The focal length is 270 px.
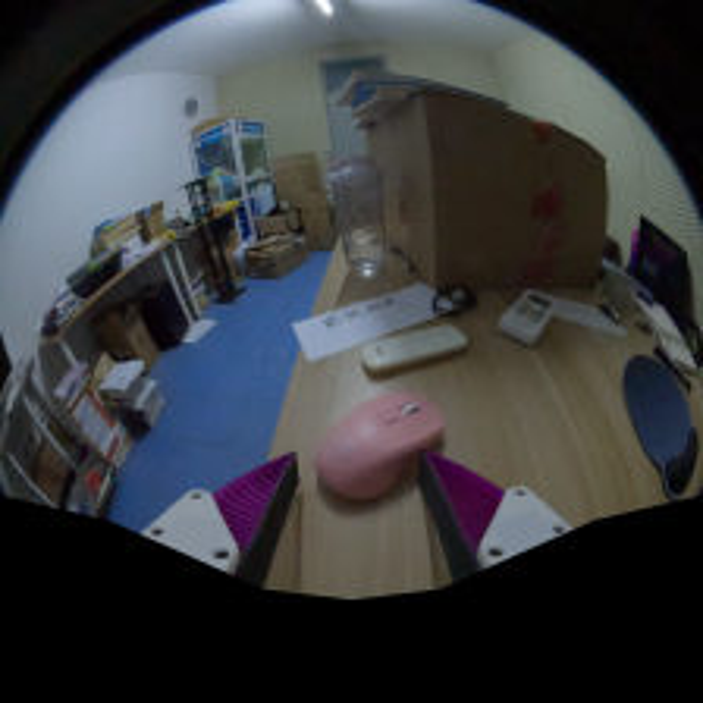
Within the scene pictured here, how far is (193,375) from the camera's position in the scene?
59.28 inches

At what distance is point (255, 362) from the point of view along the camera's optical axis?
153.5 centimetres

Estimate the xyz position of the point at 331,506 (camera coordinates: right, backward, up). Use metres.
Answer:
(-0.016, -0.182, -0.117)

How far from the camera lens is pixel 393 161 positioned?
16.73 inches

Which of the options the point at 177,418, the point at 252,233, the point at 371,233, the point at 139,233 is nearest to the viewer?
the point at 371,233

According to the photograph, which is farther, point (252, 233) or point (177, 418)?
point (252, 233)

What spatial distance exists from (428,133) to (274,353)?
58.14 inches

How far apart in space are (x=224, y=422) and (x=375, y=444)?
1.229 m

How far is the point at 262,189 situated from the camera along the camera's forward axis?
270.8 cm

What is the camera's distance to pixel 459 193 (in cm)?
30.5

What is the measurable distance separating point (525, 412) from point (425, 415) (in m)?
0.108

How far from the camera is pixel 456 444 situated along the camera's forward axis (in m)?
0.209

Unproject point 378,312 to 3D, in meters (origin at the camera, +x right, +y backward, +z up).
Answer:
(0.037, -0.386, 0.055)

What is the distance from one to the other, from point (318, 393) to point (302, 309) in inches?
69.02

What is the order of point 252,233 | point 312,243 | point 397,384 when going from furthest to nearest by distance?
1. point 312,243
2. point 252,233
3. point 397,384

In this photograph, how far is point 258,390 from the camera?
135.2 cm

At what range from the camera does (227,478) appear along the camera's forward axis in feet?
3.121

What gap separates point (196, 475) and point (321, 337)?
1040mm

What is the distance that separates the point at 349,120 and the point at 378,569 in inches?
151.47

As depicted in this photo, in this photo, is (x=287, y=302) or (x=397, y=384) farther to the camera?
(x=287, y=302)

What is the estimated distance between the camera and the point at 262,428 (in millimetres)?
1159

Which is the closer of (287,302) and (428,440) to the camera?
(428,440)

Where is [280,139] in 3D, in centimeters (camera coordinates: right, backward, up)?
(-93.4, -270.2, 277.1)
